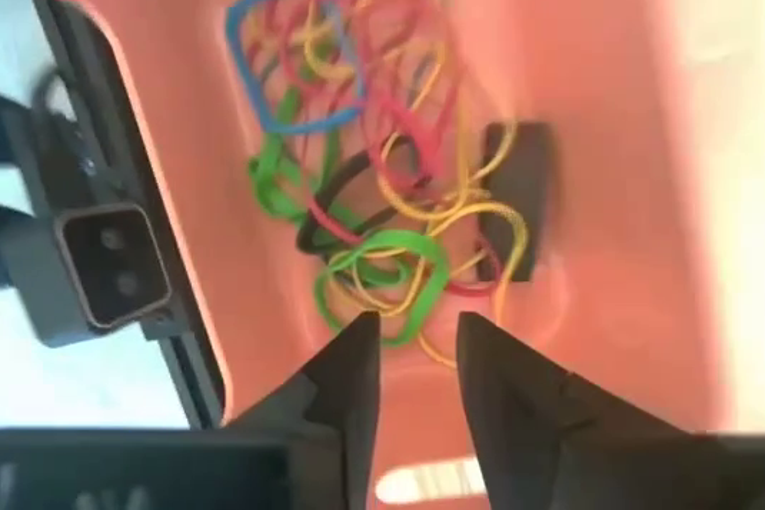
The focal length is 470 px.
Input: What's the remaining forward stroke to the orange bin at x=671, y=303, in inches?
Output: 2.7 inches
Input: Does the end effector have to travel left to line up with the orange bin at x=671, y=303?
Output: no
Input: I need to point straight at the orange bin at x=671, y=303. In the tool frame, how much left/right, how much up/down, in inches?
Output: right: 4.2 inches / down: 1.0 inches
